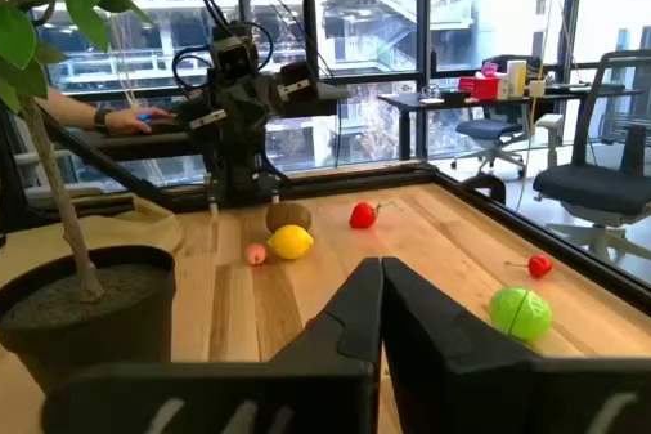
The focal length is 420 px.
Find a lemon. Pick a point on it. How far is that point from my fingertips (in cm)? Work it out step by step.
Where the fingertips would meet: pixel (386, 274), depth ~ 10.9 cm
Lemon: pixel (290, 242), depth ~ 51.6 cm
Forward = object depth - fingertip depth = 51.6 - 10.9 = 40.7 cm
Right of the fingertips ~ -7.9 cm
Down from the fingertips ~ 3.0 cm
Distance = sqrt(forward**2 + right**2 + down**2) = sqrt(40.7**2 + (-7.9)**2 + 3.0**2) = 41.6 cm
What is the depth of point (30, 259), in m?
0.539
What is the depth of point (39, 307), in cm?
28.6
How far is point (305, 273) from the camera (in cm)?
49.8
